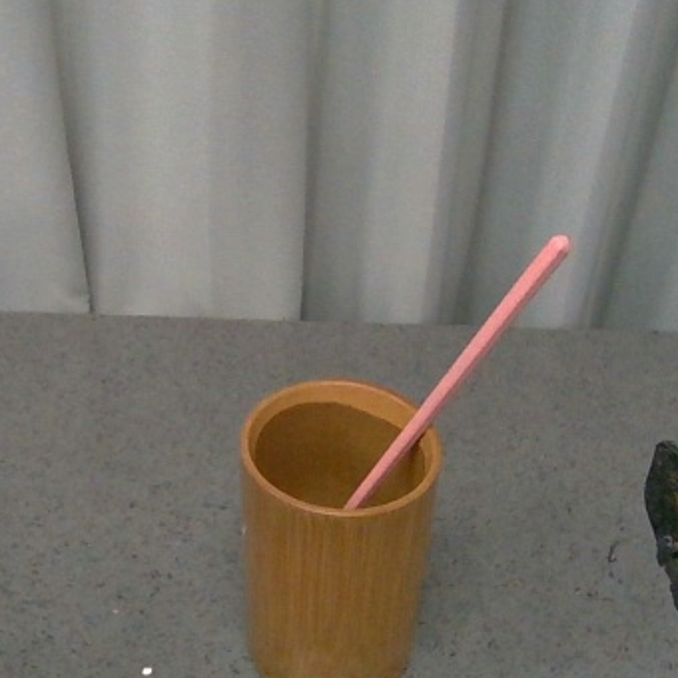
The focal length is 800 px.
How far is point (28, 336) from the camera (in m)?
0.617
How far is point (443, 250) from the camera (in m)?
0.619
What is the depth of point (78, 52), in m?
0.562
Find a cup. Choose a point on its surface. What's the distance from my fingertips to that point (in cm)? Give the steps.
Where the fingertips would meet: pixel (302, 463), depth: about 10.0 cm
Cup: pixel (334, 575), depth: about 31.0 cm
Ahead = object depth - fingertip depth = 31.0 - 10.0 = 21.0 cm
Right of the fingertips: about 2.9 cm
Down from the fingertips: about 9.1 cm
Straight-line distance = sqrt(ahead^2 + right^2 + down^2) = sqrt(21.0^2 + 2.9^2 + 9.1^2) = 23.1 cm
